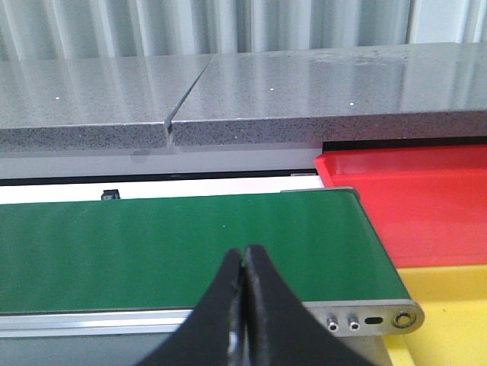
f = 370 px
Calculate the end-effector-frame translation, excluding approach, that aligns the gripper with the yellow tray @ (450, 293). Tell me briefly.
Answer: Translate 7.1 inches to the right and 5.7 inches down.
would 20 inches of forward travel leave the gripper short of the yellow tray
True or false?
Answer: false
